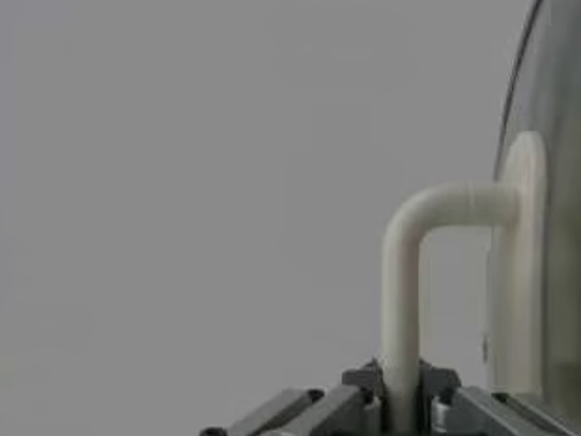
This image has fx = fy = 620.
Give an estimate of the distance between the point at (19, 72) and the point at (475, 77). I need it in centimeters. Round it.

40 centimeters

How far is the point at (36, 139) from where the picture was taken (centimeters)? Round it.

58 centimeters

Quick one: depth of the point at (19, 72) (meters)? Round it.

0.58 meters

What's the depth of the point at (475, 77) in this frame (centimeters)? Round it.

50 centimeters

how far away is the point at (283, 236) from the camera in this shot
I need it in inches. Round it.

22 inches

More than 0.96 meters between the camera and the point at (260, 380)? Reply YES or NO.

NO

